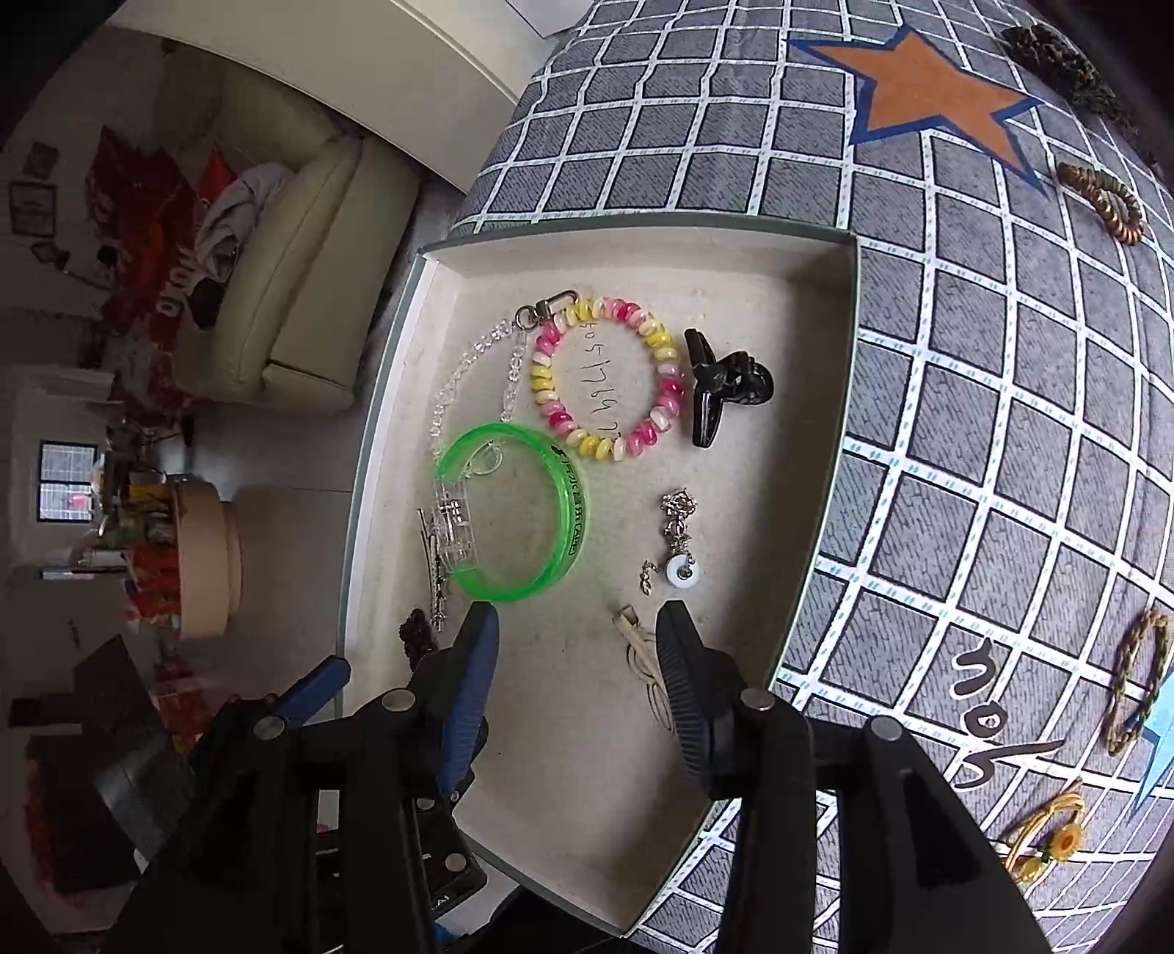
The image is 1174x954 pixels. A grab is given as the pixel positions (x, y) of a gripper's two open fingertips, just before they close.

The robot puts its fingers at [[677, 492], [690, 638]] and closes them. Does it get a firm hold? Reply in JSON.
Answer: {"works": false, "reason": "slips"}

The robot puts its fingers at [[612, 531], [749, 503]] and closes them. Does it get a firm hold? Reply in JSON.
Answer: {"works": false, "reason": "misses"}

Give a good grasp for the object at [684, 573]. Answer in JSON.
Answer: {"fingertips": [[644, 564], [726, 561]]}

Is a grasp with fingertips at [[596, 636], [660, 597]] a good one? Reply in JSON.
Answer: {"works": true}

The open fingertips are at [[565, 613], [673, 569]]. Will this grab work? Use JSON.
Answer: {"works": false, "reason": "misses"}

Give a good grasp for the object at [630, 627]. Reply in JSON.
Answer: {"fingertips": [[610, 649], [664, 619]]}

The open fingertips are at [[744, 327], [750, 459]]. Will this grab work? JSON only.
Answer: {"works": true}

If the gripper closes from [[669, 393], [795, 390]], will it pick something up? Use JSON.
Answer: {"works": true}

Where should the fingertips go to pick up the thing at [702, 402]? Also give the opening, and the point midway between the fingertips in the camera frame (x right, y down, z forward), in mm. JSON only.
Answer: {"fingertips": [[669, 394], [797, 380]], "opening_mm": 49, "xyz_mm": [57, -41, 152]}

